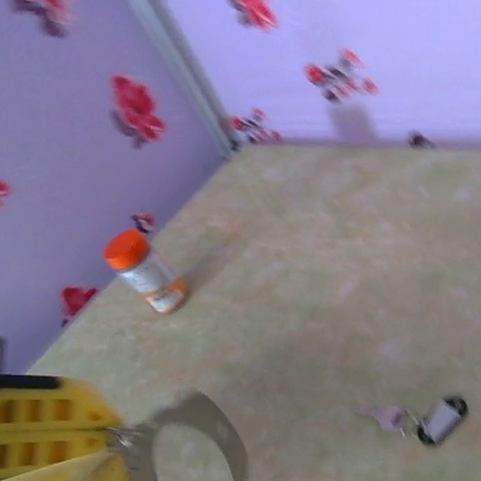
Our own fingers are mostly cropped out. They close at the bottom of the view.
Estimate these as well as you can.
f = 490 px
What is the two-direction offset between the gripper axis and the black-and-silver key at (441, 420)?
right by 4.0 inches, then down by 7.6 inches
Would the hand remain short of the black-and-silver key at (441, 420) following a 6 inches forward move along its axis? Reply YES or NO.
YES
